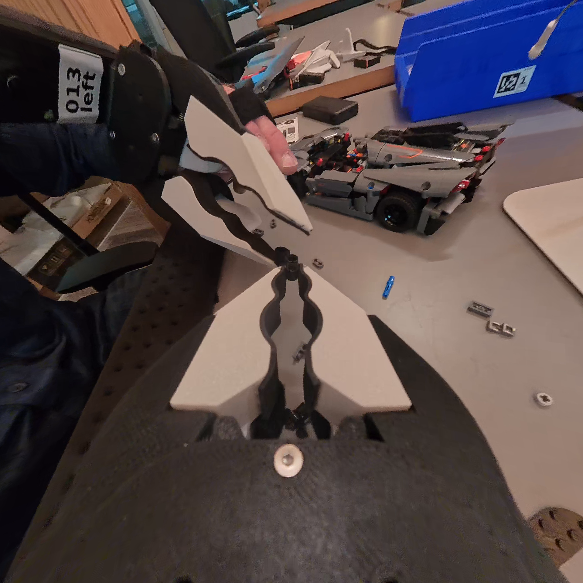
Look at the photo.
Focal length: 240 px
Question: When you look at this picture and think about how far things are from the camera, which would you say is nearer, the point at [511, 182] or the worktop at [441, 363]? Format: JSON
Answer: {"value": "worktop at [441, 363]"}

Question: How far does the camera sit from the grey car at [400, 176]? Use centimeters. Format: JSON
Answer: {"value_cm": 24.3}

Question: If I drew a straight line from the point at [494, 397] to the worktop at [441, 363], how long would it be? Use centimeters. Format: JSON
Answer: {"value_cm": 3.6}

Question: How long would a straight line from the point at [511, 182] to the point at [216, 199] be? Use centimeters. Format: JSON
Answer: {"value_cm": 33.4}

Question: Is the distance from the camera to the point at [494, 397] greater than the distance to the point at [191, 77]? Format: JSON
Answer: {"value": true}

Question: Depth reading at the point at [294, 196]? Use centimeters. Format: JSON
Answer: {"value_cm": 14.5}

